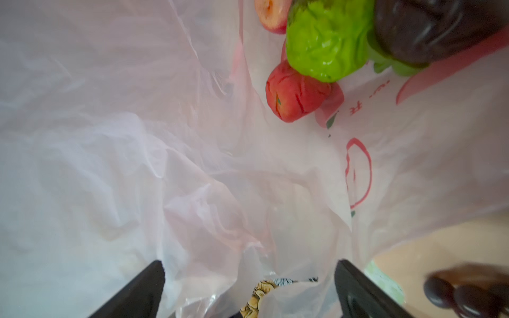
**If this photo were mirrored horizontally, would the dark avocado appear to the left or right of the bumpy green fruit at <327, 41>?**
left

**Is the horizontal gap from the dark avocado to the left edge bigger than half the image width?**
yes

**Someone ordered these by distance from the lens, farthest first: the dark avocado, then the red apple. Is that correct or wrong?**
wrong

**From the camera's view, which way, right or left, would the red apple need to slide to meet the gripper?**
left

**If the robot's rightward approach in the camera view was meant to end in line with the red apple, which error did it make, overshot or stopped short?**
stopped short

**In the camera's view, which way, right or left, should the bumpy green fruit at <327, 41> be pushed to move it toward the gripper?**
left

